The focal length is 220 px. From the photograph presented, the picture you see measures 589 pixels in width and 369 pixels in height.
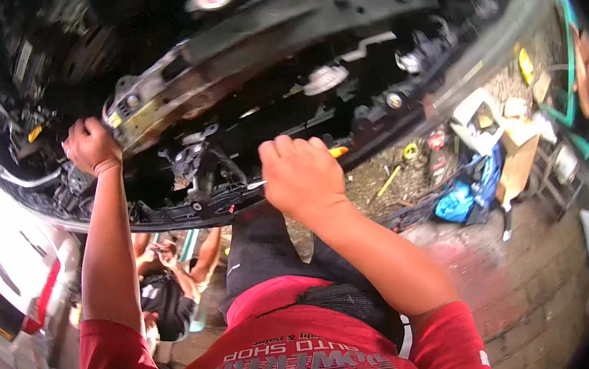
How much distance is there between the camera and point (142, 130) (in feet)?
0.943

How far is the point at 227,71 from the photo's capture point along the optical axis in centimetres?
23.9

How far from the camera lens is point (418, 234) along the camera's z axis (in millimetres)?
1510

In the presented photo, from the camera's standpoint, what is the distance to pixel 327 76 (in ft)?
0.855

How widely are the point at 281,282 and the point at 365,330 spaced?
23.1 centimetres

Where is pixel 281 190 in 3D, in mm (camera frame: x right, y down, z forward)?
(-17, 8, 293)

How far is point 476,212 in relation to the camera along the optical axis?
118.6cm

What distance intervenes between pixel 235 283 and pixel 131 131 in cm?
43.1

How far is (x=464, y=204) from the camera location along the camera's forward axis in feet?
3.881

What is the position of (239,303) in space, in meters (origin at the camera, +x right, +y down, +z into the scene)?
(-0.126, 0.285, 0.465)

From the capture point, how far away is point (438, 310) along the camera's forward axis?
23.0 centimetres

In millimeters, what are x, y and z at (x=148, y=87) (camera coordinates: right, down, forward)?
(-193, -130, 228)

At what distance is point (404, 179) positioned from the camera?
4.253ft

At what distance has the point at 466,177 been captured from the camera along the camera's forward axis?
116.7 cm

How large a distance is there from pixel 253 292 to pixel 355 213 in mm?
327
